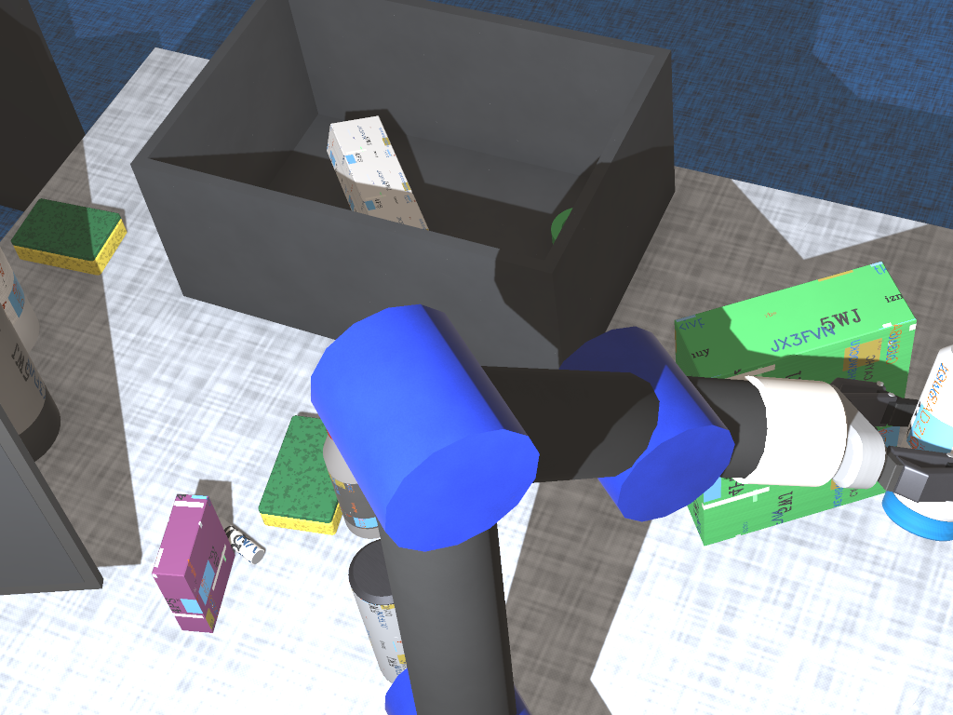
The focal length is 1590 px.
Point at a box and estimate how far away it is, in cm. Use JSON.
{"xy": [194, 563], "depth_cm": 118.4}
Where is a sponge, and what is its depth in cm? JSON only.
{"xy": [302, 482], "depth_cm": 128.1}
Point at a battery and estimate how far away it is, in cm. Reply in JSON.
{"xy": [242, 543], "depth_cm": 126.5}
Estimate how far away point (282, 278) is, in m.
1.361
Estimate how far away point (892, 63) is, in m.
2.742
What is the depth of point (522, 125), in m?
1.466
